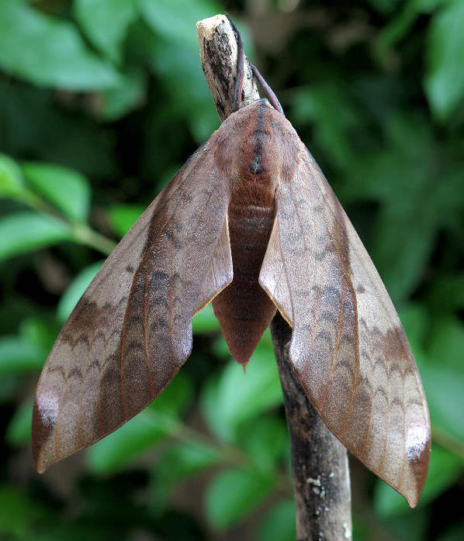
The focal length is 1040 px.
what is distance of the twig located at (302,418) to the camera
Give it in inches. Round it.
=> 6 in
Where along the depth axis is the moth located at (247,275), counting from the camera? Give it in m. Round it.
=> 0.15 m
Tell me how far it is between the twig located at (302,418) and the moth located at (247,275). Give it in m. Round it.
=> 0.02 m
